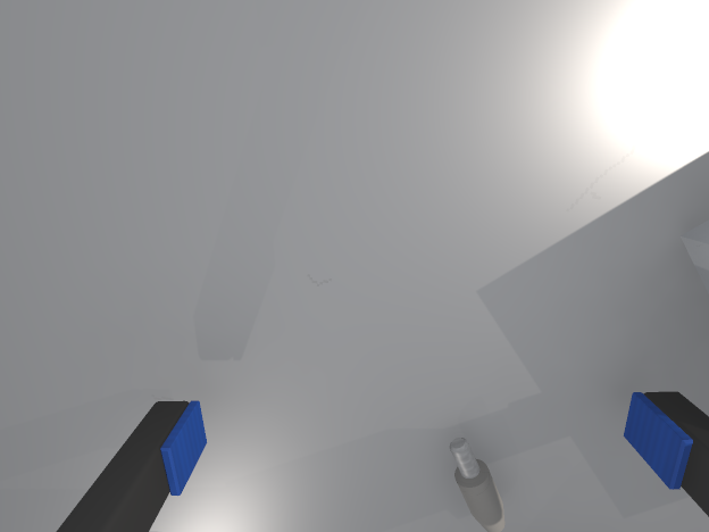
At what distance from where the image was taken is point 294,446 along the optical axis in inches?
4.73

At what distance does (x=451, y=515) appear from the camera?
12.5 cm

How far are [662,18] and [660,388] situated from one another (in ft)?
0.30

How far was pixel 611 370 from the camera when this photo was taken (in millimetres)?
109

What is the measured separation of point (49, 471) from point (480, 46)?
17.1cm

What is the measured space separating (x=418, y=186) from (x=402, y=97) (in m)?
0.02

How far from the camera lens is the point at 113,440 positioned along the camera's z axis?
0.12 meters

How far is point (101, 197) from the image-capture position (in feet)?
0.33

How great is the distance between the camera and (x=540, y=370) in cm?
11.0

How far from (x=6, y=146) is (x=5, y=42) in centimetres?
2.3

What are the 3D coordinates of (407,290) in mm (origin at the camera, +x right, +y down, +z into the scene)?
(14, 6, 105)

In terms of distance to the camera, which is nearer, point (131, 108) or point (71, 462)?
point (131, 108)

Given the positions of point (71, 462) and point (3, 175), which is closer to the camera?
point (3, 175)

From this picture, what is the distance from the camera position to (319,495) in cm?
12.5

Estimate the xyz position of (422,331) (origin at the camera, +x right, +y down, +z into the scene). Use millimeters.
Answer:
(18, 18, 108)

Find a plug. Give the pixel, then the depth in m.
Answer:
[477, 487], 0.110 m

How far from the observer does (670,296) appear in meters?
0.10
